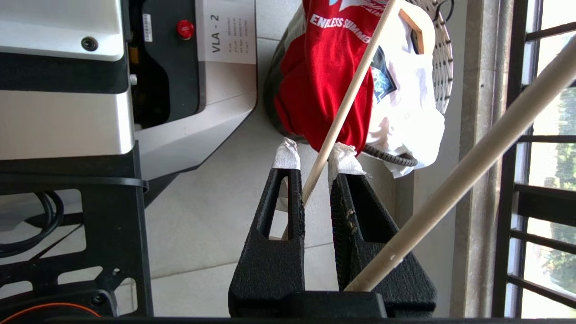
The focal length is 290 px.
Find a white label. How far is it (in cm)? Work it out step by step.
Location: (225, 16)
Opposite edges: (197, 32), (254, 32)
Size in the image = 254 - 197 = 57 px
True size ≈ 9.5 cm
Distance from the camera = focal length × true size / size in the image = 290 × 9.5 / 57 = 48.3 cm
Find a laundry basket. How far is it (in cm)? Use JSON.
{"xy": [443, 61], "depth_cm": 60.2}
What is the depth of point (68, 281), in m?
0.248
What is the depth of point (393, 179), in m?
0.997
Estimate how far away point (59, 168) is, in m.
0.233
